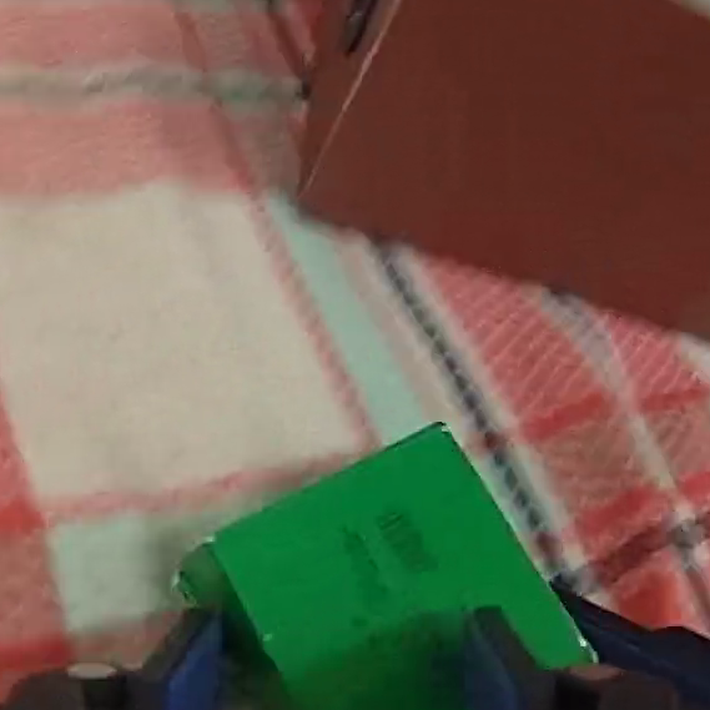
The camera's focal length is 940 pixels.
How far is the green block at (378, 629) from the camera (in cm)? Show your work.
True size ≈ 5.5 cm
Opposite edges: (257, 707), (517, 540)
Apparent size = √((517 - 257)² + (707 - 540)²) = 309 px
Distance = focal length · true size / apparent size = 940 · 5.5 / 309 = 16.7 cm
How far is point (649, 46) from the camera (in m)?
0.178
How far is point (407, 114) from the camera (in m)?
0.204
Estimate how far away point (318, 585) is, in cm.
15.3
